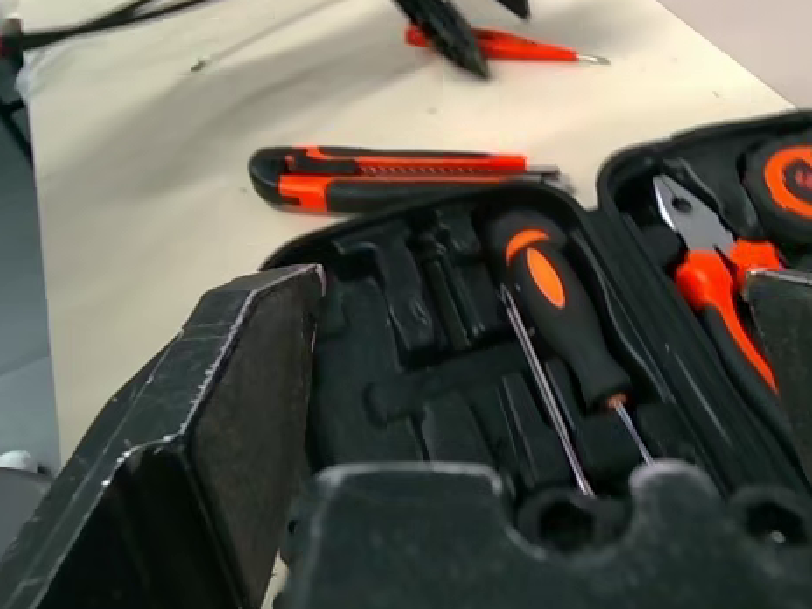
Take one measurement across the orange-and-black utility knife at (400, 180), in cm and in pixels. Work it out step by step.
True size ≈ 14.3 cm
Edges: (252, 180), (559, 180)
Size in pixels = 559 − 252 = 307 px
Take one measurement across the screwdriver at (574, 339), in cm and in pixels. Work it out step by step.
True size ≈ 1.9 cm
Edges: (554, 350), (601, 327)
Size in pixels = √((601 − 554)² + (350 − 327)²) = 52 px
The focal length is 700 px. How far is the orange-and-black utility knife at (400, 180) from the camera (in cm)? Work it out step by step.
Depth = focal length × true size / size in pixels = 700 × 14.3 / 307 = 32.6 cm
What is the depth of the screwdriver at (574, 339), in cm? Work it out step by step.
Depth = focal length × true size / size in pixels = 700 × 1.9 / 52 = 25.6 cm
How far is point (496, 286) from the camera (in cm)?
27.5
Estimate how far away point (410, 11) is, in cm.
38.4
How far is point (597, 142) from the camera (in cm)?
34.5
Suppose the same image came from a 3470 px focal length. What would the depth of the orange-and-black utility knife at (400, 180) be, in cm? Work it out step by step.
Depth = focal length × true size / size in pixels = 3470 × 14.3 / 307 = 161.6 cm
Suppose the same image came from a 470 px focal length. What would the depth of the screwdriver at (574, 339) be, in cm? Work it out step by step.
Depth = focal length × true size / size in pixels = 470 × 1.9 / 52 = 17.2 cm
